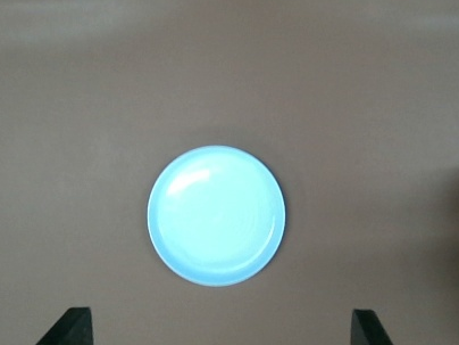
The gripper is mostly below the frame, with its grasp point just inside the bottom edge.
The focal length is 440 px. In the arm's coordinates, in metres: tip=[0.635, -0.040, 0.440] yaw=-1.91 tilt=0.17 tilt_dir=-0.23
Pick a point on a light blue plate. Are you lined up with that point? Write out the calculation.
Light blue plate: pixel (216, 211)
Going straight down, the gripper lands at: (248, 239)
Offset right in the picture ≈ -0.044 m
Offset up in the picture ≈ 0.040 m
Picture right, in the arm's axes = (cos(yaw), sin(yaw)) = (cos(-1.91), sin(-1.91)) = (-0.333, -0.943)
Picture up, in the arm's axes = (-sin(yaw), cos(yaw)) = (0.943, -0.333)
Move = offset right · picture right + offset up · picture up = -0.044 · (-0.333, -0.943) + 0.040 · (0.943, -0.333) = (0.052, 0.028) m
New position = tip + move = (0.635, -0.040) + (0.052, 0.028) = (0.687, -0.012) m
Distance to move = √(0.052² + 0.028²) = 0.059 m
Lined up (within 0.02 m)? 0.059 ≥ 0.02, so no
